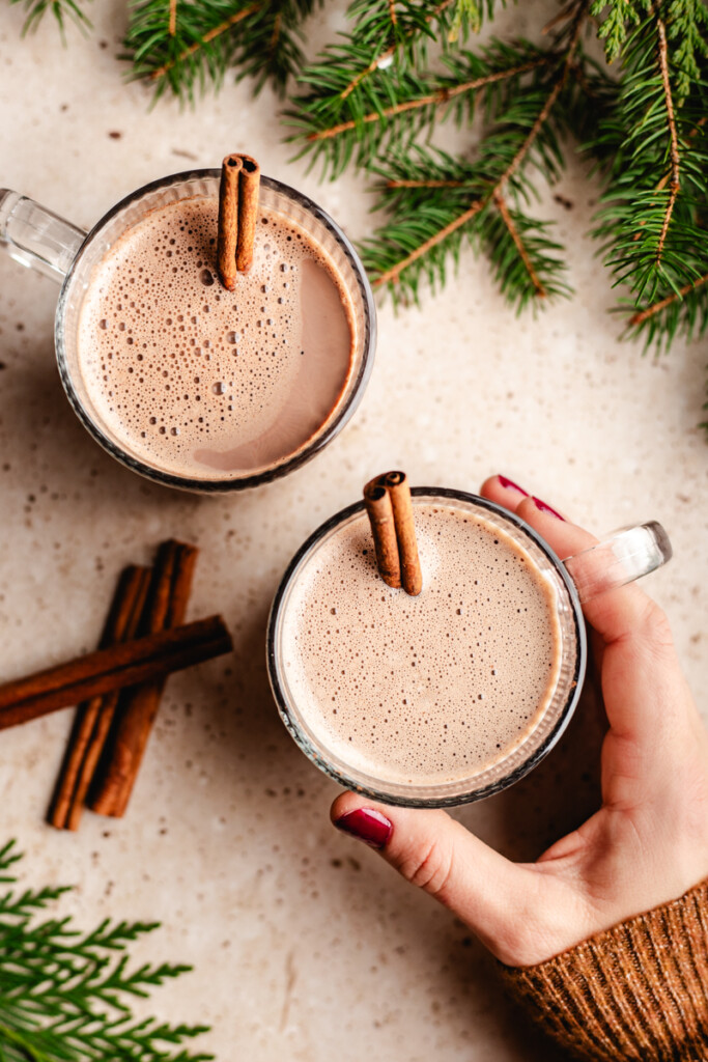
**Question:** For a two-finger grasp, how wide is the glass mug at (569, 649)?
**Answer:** 113mm wide.

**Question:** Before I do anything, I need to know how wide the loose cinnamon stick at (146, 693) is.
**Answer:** It's about 11mm across.

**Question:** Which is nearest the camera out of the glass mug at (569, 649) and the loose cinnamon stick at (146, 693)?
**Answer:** The glass mug is closer to the camera.

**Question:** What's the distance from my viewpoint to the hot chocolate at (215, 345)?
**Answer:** Looks like 314mm.

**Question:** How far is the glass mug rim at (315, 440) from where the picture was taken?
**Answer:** Roughly 311mm.

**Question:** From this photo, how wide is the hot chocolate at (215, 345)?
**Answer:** It measures about 78mm.

